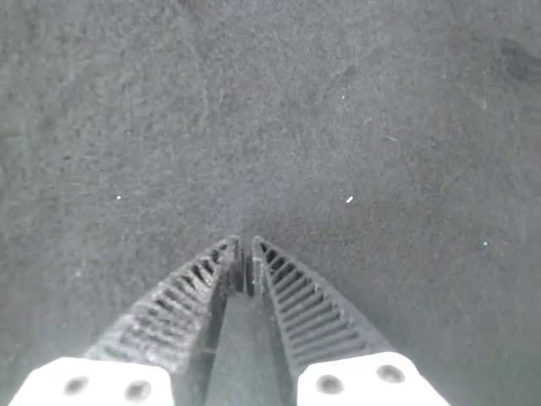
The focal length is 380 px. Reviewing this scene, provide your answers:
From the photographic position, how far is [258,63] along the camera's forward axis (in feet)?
0.460

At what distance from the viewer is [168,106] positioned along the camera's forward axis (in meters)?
0.139

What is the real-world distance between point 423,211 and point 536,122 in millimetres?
52

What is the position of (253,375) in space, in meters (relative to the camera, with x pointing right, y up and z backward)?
(-0.004, -0.060, -0.131)

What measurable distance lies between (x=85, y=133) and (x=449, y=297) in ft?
0.466

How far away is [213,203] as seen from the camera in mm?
138

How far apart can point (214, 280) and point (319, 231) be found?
0.156ft

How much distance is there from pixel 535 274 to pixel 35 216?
0.587ft

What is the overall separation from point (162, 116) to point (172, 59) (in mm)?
21

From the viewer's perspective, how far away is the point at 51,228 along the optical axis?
136 millimetres

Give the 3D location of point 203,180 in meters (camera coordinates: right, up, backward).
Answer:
(-0.022, 0.006, -0.138)

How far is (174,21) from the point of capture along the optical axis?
0.141 meters

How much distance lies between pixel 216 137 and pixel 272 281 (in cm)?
5.8

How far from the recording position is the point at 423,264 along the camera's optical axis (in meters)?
0.138

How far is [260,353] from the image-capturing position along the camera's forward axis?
13.1 cm

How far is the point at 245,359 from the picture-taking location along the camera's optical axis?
0.431 feet

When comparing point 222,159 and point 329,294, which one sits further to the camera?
point 222,159

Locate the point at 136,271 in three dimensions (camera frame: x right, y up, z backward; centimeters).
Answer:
(-4.6, -2.6, -13.6)

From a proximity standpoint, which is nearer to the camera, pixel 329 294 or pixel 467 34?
pixel 329 294

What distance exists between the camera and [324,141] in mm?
139

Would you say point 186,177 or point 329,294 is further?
point 186,177
